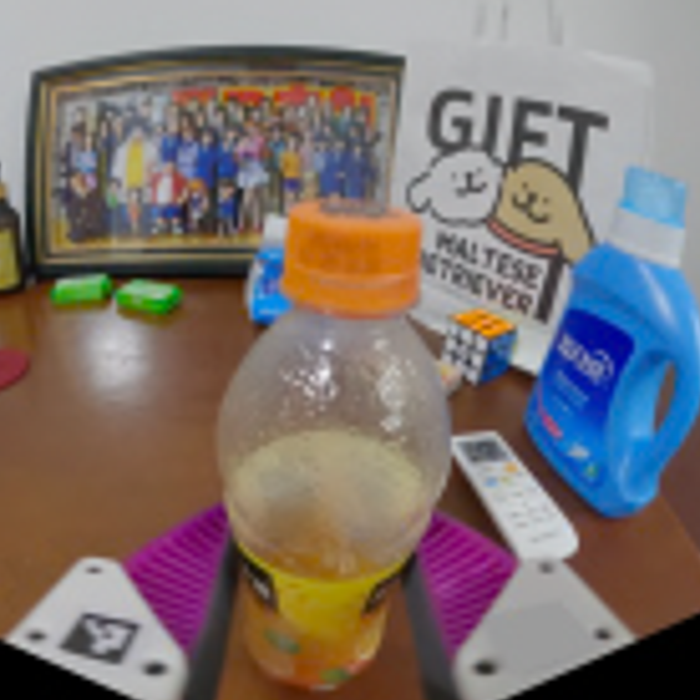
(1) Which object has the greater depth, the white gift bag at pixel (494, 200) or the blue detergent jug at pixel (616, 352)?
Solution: Looks like the white gift bag.
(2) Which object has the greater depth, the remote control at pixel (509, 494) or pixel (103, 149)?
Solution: Looks like pixel (103, 149).
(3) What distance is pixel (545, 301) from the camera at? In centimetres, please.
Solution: Its depth is about 42.8 centimetres.
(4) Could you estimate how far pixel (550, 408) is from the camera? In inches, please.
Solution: Estimated at 13.1 inches.
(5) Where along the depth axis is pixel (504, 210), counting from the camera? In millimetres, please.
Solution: About 435 millimetres.
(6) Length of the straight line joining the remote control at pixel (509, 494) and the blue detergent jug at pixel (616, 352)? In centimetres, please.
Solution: It comes to 12.4 centimetres.
